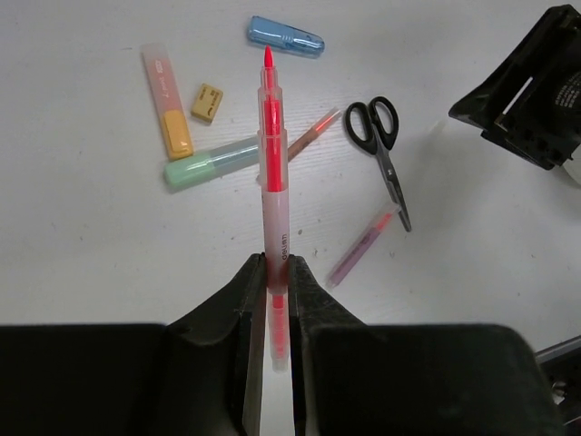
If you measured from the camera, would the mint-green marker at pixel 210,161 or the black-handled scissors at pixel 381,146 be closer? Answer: Pretty sure it's the mint-green marker.
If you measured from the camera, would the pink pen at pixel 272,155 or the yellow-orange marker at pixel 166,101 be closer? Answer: Pretty sure it's the pink pen.
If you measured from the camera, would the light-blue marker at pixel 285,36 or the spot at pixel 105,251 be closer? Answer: Pretty sure it's the spot at pixel 105,251.
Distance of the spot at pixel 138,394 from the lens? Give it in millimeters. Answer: 38 mm or so.
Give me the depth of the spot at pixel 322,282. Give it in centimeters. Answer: About 37.3 cm.
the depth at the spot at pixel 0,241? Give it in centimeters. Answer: Looks like 30.6 cm.
